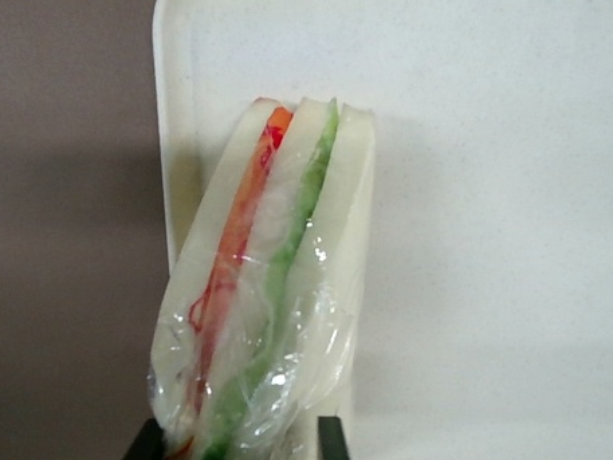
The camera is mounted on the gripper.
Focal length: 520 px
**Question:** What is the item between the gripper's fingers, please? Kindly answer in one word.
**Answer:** Sandwich

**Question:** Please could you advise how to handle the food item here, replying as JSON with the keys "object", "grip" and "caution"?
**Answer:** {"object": "wrapped sandwich", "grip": "hold it gently by its two outer sides", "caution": "avoid squeezing hard, as the soft bread and filling could be crushed"}

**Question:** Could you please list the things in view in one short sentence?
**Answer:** A sandwich in clear plastic wrap, an off-white tray, a brown surface and the dark tips of a gripper are in view.

**Question:** Compute the depth of the sandwich located at x=263, y=330 in camera coordinates. Round it. Say it as you would aloud.
**Answer:** Thirteen centimetres

